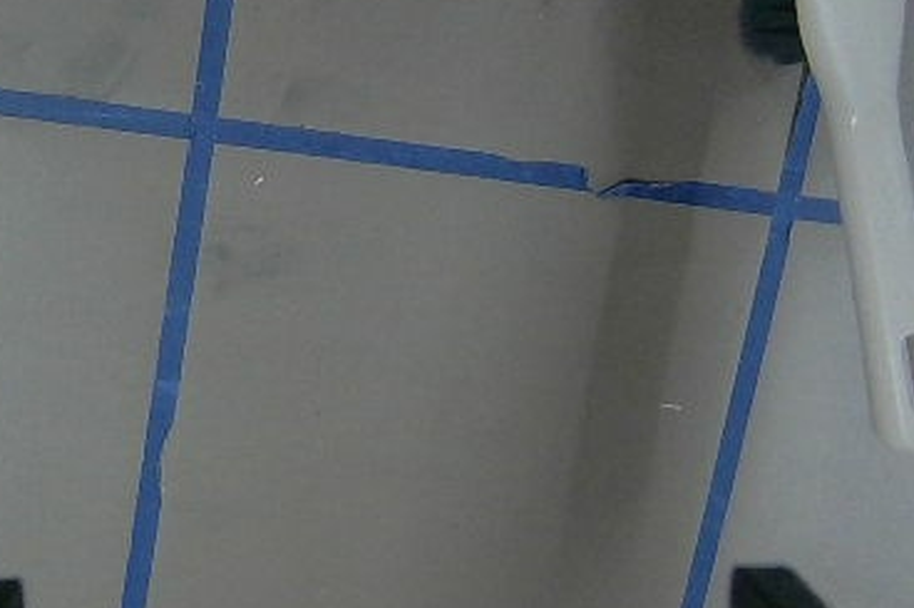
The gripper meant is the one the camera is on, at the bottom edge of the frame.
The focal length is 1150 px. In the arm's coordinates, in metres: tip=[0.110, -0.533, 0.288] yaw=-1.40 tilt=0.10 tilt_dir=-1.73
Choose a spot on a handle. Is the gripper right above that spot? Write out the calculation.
Handle: pixel (907, 385)
Spot straight below the gripper: (248, 238)
Gap right in the image ≈ 0.219 m
Gap up in the image ≈ -0.044 m
Image right, in the arm's axes = (cos(yaw), sin(yaw)) = (cos(-1.40), sin(-1.40)) = (0.170, -0.985)
Image up, in the arm's axes = (-sin(yaw), cos(yaw)) = (0.985, 0.170)
Move = gap right · image right + gap up · image up = 0.219 · (0.170, -0.985) + (-0.044) · (0.985, 0.170) = (-0.006, -0.223) m
Target = tip + move = (0.110, -0.533) + (-0.006, -0.223) = (0.104, -0.756) m
Distance to move = √((-0.006)² + (-0.223)²) = 0.223 m
Lined up (within 0.02 m)? 0.223 ≥ 0.02, so no
